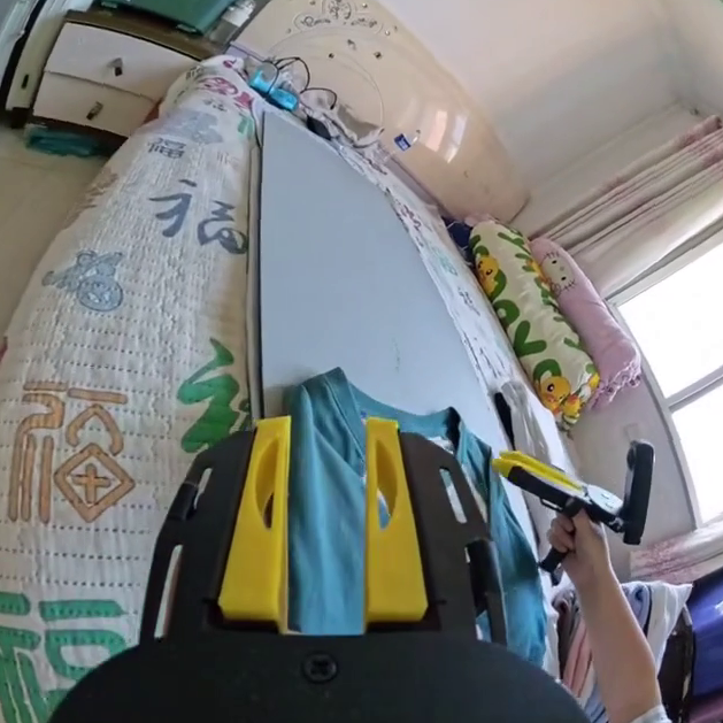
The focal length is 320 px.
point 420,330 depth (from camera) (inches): 18.9
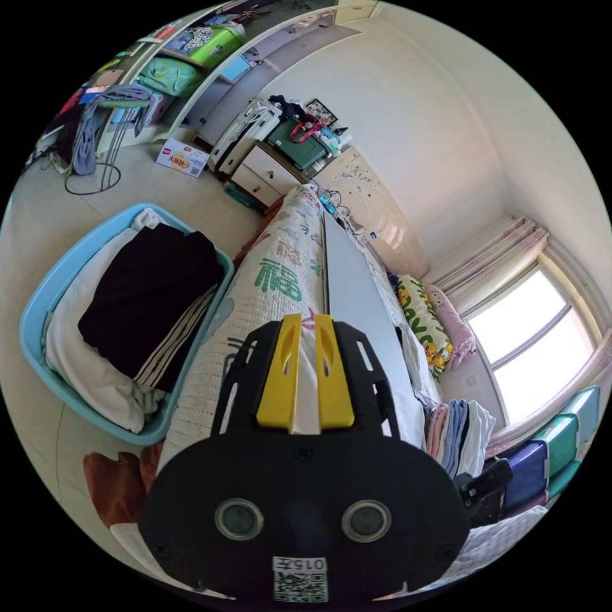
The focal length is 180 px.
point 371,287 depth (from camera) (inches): 31.7
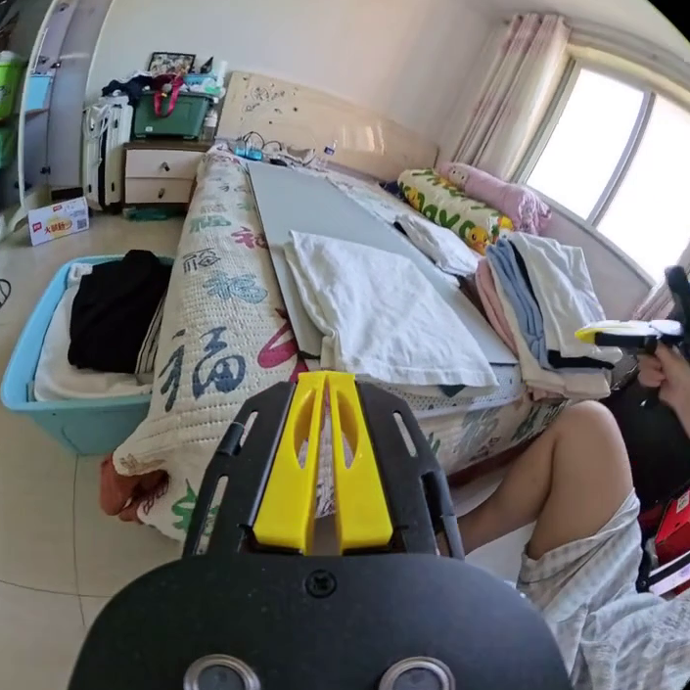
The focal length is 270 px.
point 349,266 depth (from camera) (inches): 17.2
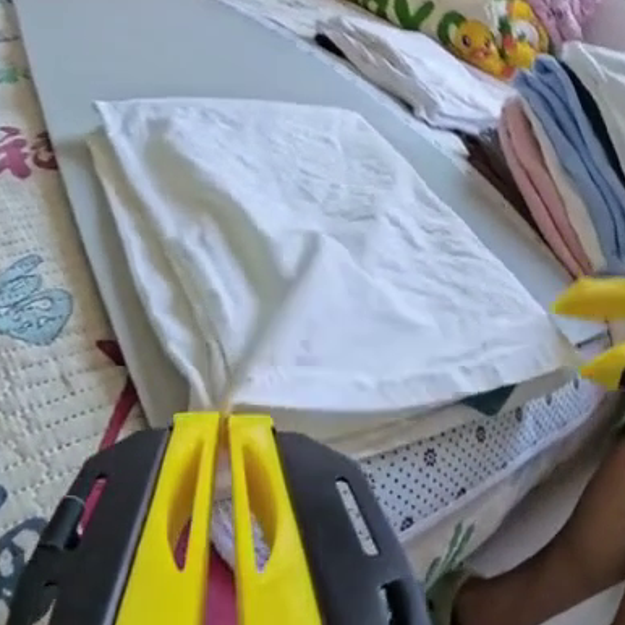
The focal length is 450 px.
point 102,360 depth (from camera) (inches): 8.7
